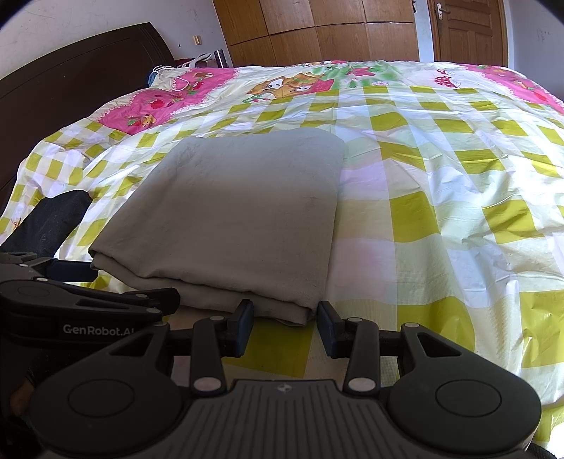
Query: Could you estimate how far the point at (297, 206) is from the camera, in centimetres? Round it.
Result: 21 centimetres
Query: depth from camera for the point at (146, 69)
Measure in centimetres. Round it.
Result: 106 centimetres
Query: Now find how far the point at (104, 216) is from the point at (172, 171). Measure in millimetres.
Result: 200 millimetres
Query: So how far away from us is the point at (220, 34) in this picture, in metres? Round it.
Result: 1.81 metres
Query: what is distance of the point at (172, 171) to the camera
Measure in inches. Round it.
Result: 10 inches
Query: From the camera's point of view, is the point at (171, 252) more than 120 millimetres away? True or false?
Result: true
